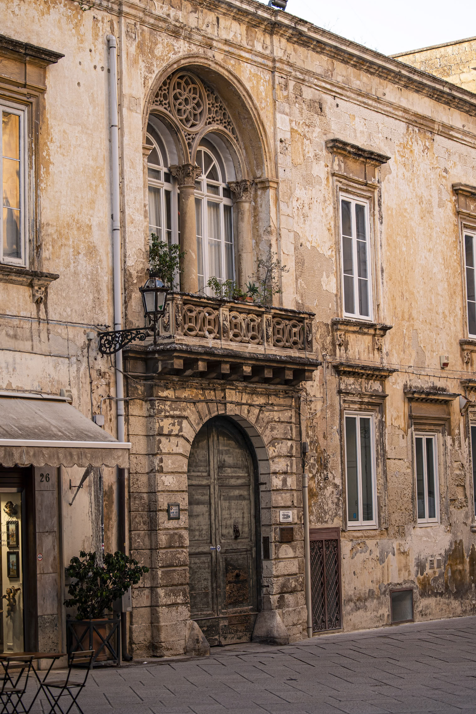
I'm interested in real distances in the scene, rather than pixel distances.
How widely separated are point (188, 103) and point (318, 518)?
6362mm

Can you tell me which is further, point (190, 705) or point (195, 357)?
point (195, 357)

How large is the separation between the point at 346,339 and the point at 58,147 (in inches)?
240

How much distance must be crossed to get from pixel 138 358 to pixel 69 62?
3751 mm

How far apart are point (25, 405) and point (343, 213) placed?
25.0 feet

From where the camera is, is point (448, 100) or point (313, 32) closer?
point (313, 32)

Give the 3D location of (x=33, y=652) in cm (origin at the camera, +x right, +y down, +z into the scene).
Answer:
(-220, 318, 1200)

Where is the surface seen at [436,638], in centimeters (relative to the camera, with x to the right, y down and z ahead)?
(284, 402, 1592)

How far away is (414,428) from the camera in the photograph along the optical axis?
1889 centimetres

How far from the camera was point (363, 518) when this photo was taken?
17553 mm

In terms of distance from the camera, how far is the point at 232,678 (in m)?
12.2

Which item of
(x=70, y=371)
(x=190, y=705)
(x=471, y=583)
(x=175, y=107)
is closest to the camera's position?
(x=190, y=705)

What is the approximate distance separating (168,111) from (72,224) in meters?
2.82

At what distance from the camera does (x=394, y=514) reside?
18.0 meters

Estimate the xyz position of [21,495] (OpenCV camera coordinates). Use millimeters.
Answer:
(-2474, 1585, 12716)

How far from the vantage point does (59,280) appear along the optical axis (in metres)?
13.2

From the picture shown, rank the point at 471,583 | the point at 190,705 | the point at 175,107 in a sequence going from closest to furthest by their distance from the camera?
the point at 190,705, the point at 175,107, the point at 471,583

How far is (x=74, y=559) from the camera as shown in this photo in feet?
41.3

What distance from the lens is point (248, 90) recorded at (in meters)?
16.3

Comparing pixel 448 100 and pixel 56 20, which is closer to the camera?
pixel 56 20

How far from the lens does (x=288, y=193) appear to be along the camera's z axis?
1677 cm

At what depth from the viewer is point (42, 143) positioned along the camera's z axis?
13.2m

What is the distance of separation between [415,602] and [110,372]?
24.6 ft
